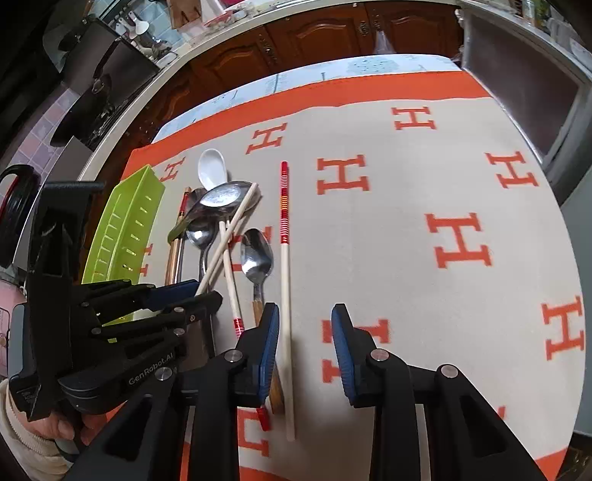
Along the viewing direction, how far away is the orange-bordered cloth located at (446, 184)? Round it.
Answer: approximately 7 inches
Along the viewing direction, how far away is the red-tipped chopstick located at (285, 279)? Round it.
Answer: approximately 7 inches
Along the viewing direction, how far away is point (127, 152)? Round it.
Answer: approximately 20 inches
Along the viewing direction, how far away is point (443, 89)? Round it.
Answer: approximately 9 inches
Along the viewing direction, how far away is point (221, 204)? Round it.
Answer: approximately 8 inches
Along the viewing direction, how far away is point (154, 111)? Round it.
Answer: approximately 23 inches
